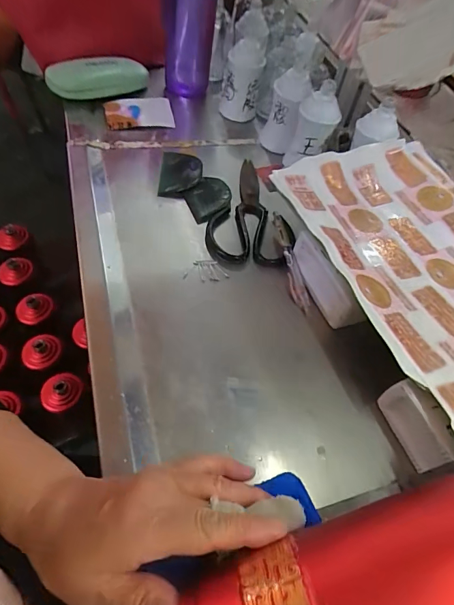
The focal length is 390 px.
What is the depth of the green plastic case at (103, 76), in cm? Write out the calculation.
Edges: (45, 83), (148, 73)
Actual span: about 15.2 cm
Span in the image = sqrt((148 - 45)^2 + (83 - 73)^2) = 103 px
Distance from the camera = focal length * actual span / span in the image = 390 * 15.2 / 103 = 57.6 cm
